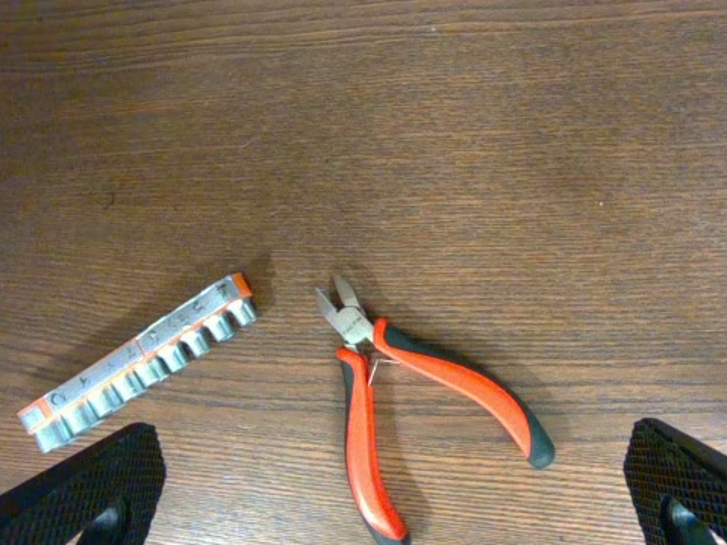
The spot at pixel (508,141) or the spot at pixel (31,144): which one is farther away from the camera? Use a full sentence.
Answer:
Between the spot at pixel (31,144) and the spot at pixel (508,141), the one that lies farther from the camera is the spot at pixel (31,144).
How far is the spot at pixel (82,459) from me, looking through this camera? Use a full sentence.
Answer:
The scene depth at the spot at pixel (82,459) is 7.9 centimetres.
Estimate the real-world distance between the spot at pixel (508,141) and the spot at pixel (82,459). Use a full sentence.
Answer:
Between the spot at pixel (508,141) and the spot at pixel (82,459), the distance is 18.1 centimetres.
